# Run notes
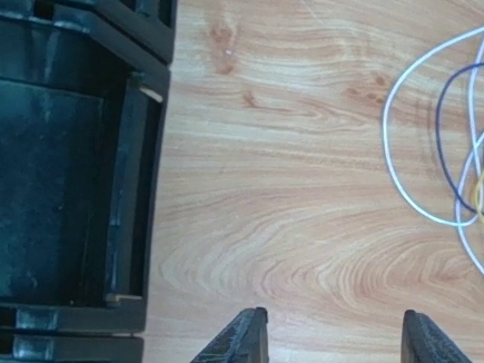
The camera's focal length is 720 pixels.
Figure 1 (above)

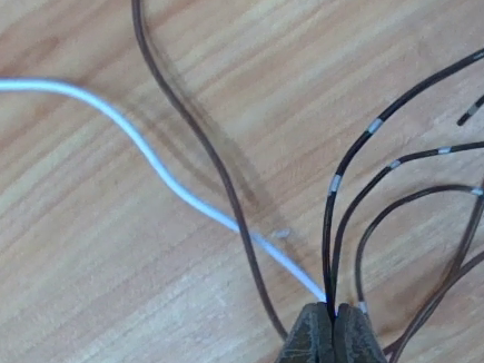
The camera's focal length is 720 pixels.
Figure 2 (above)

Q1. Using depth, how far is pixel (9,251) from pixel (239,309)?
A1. about 5.9 centimetres

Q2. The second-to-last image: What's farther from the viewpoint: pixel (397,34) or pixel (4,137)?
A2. pixel (397,34)

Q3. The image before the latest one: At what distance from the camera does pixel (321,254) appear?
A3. about 38.1 centimetres

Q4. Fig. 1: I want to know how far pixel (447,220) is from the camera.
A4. about 40.6 centimetres

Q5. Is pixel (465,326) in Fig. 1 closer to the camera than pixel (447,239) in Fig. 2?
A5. no

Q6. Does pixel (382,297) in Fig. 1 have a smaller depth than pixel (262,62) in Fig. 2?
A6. no

